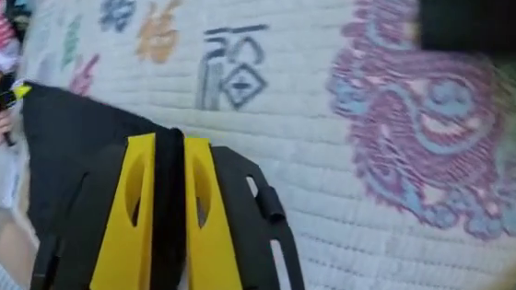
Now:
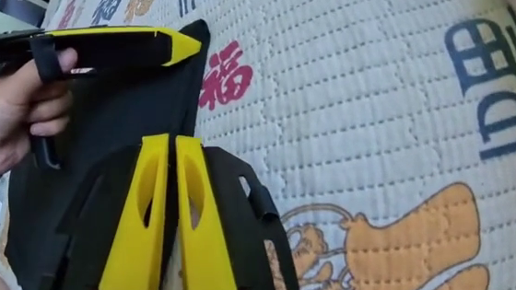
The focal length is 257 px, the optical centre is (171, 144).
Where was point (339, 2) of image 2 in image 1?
[358, 244]
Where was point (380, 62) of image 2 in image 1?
out of view
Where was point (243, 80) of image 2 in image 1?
hidden
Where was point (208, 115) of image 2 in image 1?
hidden
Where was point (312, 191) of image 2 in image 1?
out of view
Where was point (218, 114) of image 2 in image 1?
hidden
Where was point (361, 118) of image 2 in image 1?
out of view
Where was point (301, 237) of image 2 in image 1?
out of view
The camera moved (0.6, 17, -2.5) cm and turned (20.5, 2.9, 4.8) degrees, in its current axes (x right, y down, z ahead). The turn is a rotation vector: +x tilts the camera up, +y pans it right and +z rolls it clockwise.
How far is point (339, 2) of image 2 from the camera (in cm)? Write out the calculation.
In image 1: (358, 244)
Lens distortion: too large to triangulate
Estimated depth ≈ 12.1 cm
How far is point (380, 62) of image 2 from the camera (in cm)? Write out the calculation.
In image 1: out of view, so can't triangulate
Estimated depth ≈ 10.1 cm
